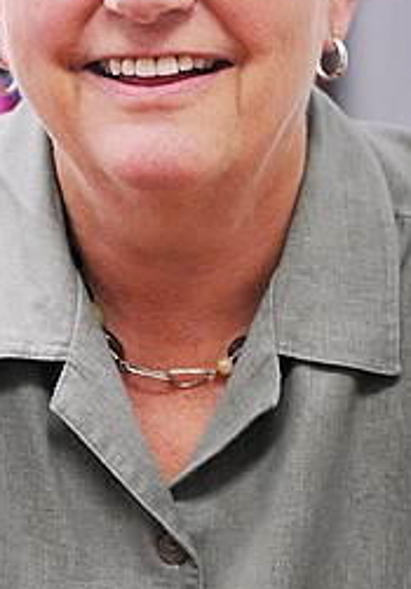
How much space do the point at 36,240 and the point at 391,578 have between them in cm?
42

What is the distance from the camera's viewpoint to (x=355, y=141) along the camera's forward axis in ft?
5.18

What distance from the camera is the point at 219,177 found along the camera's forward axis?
54.0 inches

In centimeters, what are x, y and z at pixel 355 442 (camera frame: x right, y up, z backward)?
(13, -13, -145)

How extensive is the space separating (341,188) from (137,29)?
29 cm

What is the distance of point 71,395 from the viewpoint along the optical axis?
4.64 feet

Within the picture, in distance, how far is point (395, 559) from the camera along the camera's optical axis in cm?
145

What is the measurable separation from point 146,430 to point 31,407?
102mm

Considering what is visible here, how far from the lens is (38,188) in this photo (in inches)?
59.5

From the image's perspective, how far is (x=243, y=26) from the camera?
135cm

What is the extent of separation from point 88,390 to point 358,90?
114 cm

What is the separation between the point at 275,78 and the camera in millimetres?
1377

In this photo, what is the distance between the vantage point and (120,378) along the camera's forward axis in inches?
57.8

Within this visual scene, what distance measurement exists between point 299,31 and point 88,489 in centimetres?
42

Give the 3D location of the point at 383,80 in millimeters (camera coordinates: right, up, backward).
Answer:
(250, 300, -2397)

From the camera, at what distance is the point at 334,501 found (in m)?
1.44

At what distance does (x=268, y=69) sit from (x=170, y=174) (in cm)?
12

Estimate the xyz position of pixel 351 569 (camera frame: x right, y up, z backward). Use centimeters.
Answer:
(12, -23, -144)
